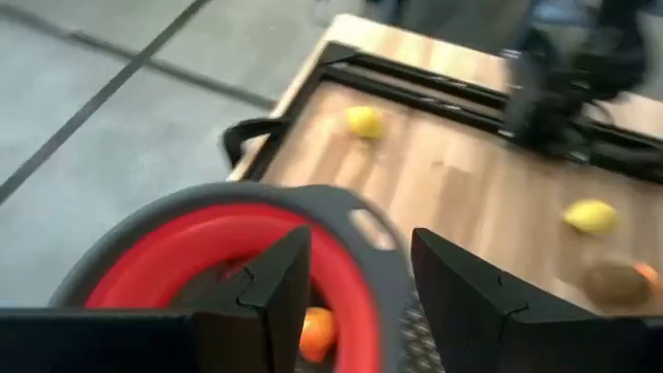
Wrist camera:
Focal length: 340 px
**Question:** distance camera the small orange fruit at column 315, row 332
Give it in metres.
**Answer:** 0.240 m

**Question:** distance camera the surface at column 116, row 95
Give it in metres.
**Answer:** 1.699 m

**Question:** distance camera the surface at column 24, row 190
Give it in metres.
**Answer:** 1.425 m

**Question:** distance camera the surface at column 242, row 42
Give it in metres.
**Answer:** 1.912 m

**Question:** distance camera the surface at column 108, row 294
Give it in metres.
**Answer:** 0.210 m

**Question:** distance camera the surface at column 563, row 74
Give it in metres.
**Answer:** 0.431 m

